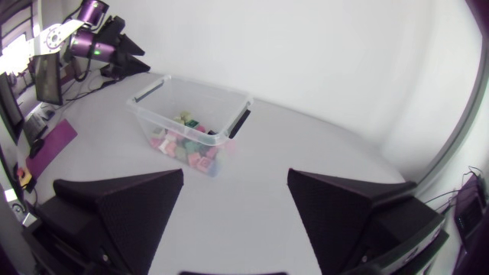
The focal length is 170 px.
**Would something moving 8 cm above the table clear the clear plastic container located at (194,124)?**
nope

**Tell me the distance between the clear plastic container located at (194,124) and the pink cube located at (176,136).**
16.6 cm

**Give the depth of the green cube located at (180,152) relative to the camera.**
41.5 cm

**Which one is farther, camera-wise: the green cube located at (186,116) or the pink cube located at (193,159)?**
the green cube

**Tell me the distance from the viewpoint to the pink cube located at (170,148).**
42.8 cm

